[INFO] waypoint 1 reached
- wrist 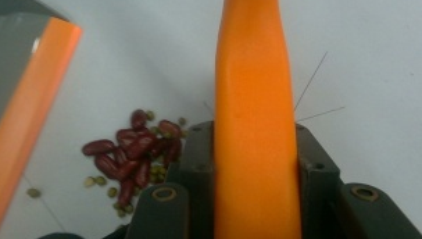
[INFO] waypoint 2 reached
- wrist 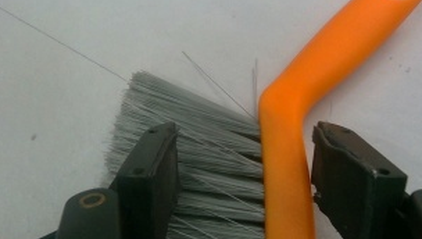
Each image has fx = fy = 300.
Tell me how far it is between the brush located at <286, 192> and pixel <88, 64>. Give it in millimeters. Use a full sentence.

A straight line from the brush located at <286, 192> to pixel <88, 64> would be 120mm long.

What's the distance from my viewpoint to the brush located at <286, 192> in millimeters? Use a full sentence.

From where the picture was taken, the brush located at <286, 192> is about 94mm away.

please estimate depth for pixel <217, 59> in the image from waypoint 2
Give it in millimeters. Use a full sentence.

Judging by eye, pixel <217, 59> in the image from waypoint 2 is 149mm from the camera.

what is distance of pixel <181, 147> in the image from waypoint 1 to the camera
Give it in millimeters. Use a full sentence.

The camera sees pixel <181, 147> in the image from waypoint 1 at a depth of 153mm.

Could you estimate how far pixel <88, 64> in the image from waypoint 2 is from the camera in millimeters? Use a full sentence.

Along the camera's viewing axis, pixel <88, 64> in the image from waypoint 2 is 158mm out.

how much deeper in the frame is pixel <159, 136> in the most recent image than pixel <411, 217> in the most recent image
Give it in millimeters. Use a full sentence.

How much farther pixel <159, 136> in the most recent image is than pixel <411, 217> in the most recent image from the camera: 29mm.

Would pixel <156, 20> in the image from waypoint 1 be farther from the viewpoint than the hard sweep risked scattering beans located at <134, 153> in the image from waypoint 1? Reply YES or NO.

YES

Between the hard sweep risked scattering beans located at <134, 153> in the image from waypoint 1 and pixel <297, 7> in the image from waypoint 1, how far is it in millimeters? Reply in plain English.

Straight-line distance, pixel <297, 7> in the image from waypoint 1 to the hard sweep risked scattering beans located at <134, 153> in the image from waypoint 1: 135mm.

